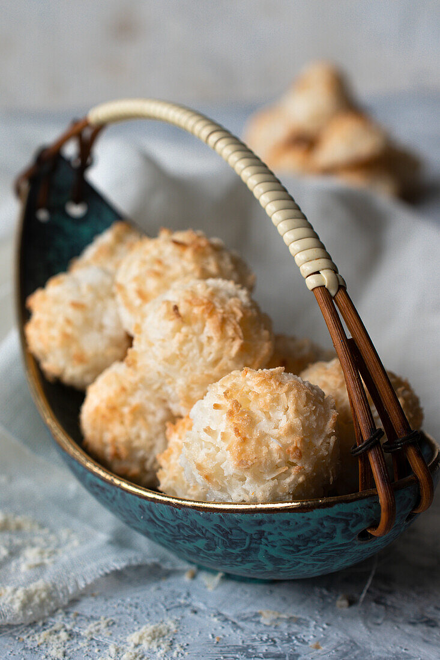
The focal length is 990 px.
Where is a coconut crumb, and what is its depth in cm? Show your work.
Location: (274, 617)
Opposite edges: (260, 616), (296, 618)
Size in pixels = √((296 − 260)² + (618 − 616)²) = 36 px
Real size ≈ 1.1 cm
Distance from the camera = focal length × real size / size in pixels = 990 × 1.1 / 36 = 30.2 cm
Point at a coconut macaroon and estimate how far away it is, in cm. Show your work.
Location: (255, 441)
Opposite edges: (161, 464), (335, 422)
Size in pixels = √((335 − 161)² + (464 − 422)²) = 179 px
Real size ≈ 4.6 cm
Distance from the camera = focal length × real size / size in pixels = 990 × 4.6 / 179 = 25.4 cm
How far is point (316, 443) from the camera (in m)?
0.26
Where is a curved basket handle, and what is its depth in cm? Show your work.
Location: (310, 270)
Opposite edges: (152, 99), (433, 495)
Size in pixels = √((433 − 152)² + (495 − 99)²) = 486 px
Real size ≈ 13.0 cm
Distance from the camera = focal length × real size / size in pixels = 990 × 13.0 / 486 = 26.5 cm
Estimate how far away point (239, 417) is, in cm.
25.5
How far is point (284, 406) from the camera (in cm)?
25.6
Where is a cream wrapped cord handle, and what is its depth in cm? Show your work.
Location: (251, 177)
Opposite edges: (135, 98), (345, 284)
Size in pixels = √((345 − 135)² + (284 − 98)²) = 281 px
Real size ≈ 8.0 cm
Distance from the camera = focal length × real size / size in pixels = 990 × 8.0 / 281 = 28.2 cm
